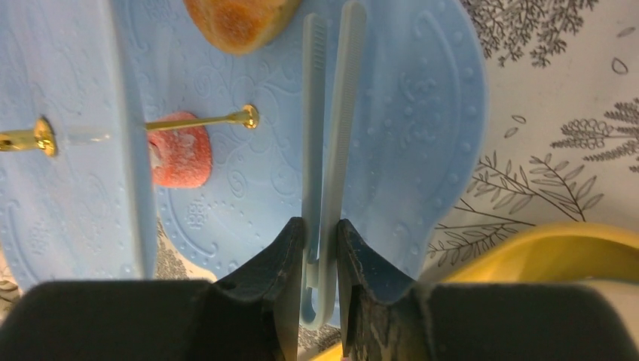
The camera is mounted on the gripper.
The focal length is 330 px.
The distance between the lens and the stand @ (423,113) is 134 mm.
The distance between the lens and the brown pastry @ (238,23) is 162 mm.
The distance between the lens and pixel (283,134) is 188 mm.
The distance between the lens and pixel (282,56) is 176 mm.
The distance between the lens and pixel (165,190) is 266 mm.
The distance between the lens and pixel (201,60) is 210 mm.
